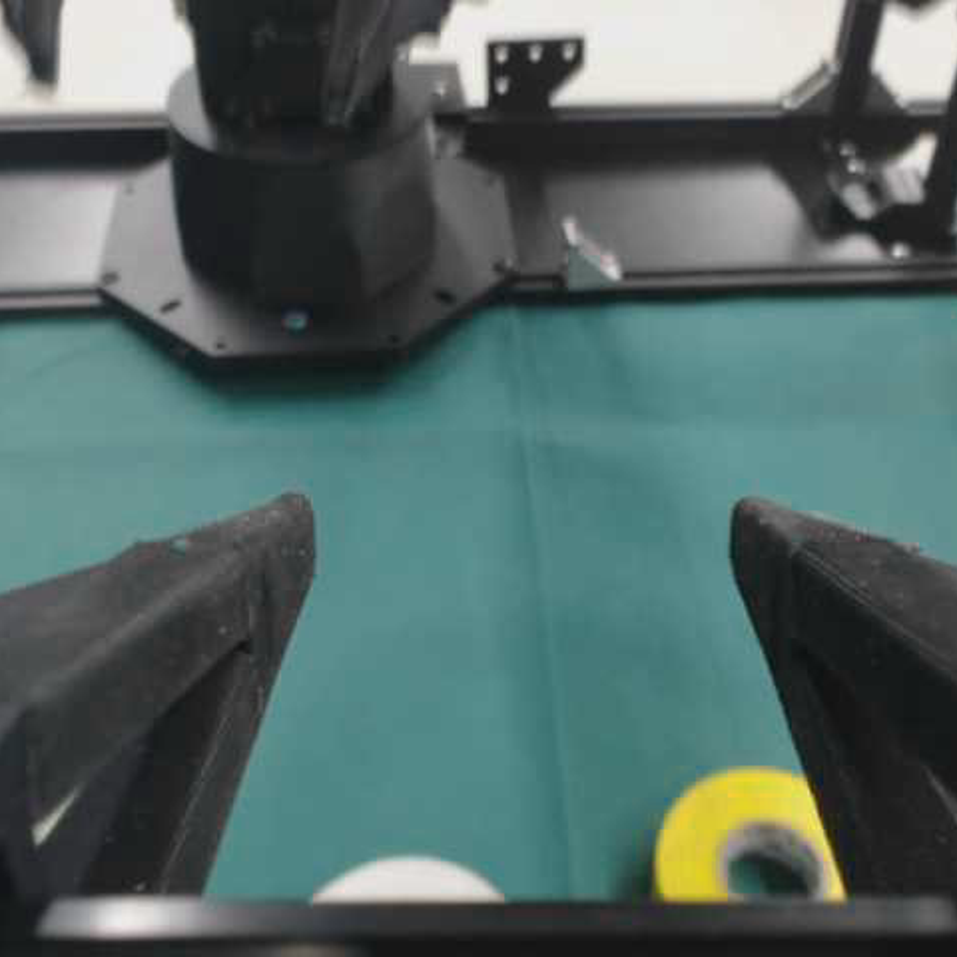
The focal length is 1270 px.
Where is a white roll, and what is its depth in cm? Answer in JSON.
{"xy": [409, 880], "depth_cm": 40.1}
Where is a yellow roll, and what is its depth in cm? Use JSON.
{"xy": [748, 842], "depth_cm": 42.7}
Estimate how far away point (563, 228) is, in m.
0.64
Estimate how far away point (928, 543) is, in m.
0.54
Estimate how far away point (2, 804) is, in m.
0.09
